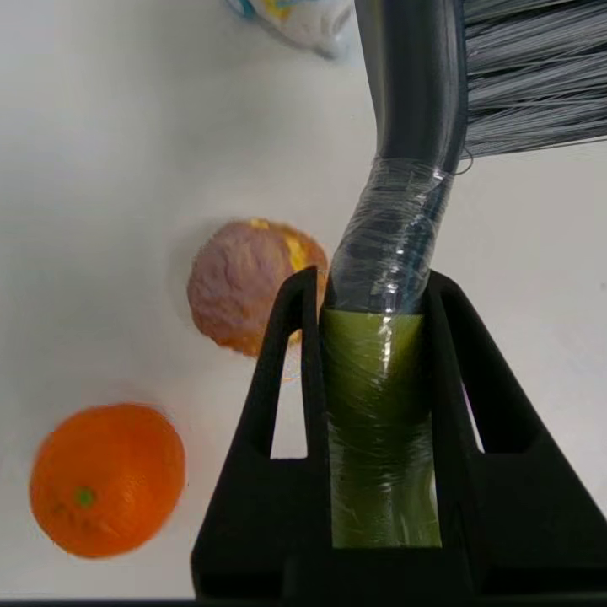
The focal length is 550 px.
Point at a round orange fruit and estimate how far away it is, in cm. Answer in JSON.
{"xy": [108, 473], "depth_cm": 24.6}
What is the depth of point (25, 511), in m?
0.313
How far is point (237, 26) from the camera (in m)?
0.340
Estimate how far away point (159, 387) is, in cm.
32.1
